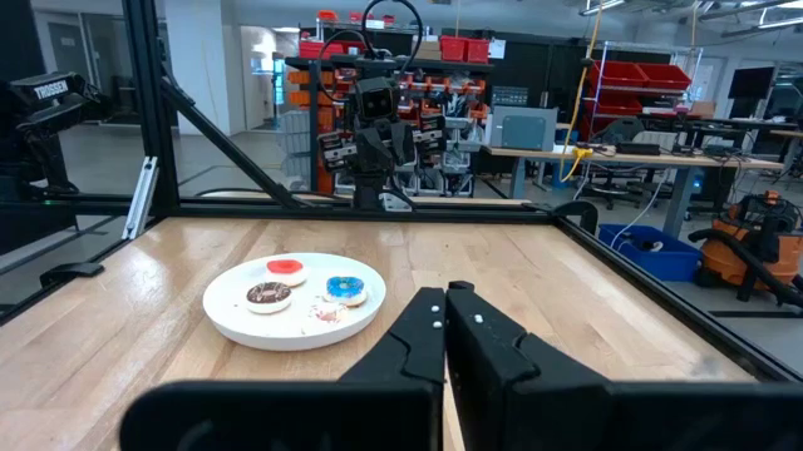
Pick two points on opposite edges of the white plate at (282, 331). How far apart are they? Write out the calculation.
True size ≈ 18.3 cm
Edge pixels: (203, 301), (382, 301)
Size in pixels = 382 − 203 = 179 px
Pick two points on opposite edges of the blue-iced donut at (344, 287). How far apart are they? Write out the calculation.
True size ≈ 4.1 cm
Edge pixels: (326, 291), (364, 291)
Size in pixels = 364 − 326 = 38 px
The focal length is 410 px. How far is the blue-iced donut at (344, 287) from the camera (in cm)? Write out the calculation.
Depth = focal length × true size ÷ size in pixels = 410 × 4.1 ÷ 38 = 44.2 cm
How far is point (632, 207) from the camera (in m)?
3.582
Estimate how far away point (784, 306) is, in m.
2.137
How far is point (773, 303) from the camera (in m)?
2.159
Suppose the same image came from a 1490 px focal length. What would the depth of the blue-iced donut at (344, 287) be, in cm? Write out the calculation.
Depth = focal length × true size ÷ size in pixels = 1490 × 4.1 ÷ 38 = 160.8 cm
